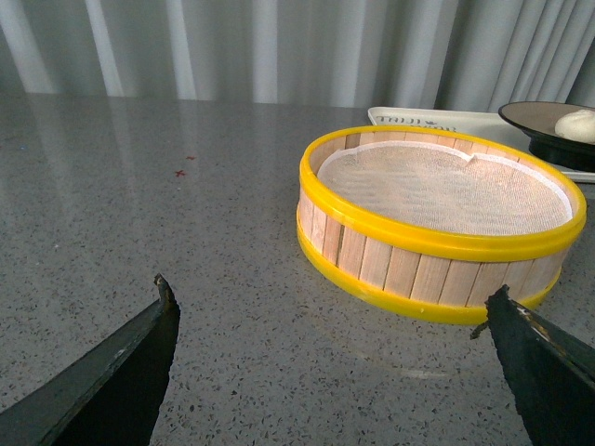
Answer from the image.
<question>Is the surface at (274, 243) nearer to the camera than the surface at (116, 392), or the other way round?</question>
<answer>the surface at (116, 392)</answer>
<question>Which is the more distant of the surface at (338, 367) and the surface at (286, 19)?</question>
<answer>the surface at (286, 19)</answer>
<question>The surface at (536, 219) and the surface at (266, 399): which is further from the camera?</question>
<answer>the surface at (536, 219)</answer>
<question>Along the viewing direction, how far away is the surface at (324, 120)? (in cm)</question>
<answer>67.1 centimetres</answer>
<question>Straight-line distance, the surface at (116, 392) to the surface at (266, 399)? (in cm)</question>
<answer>13.2 centimetres</answer>
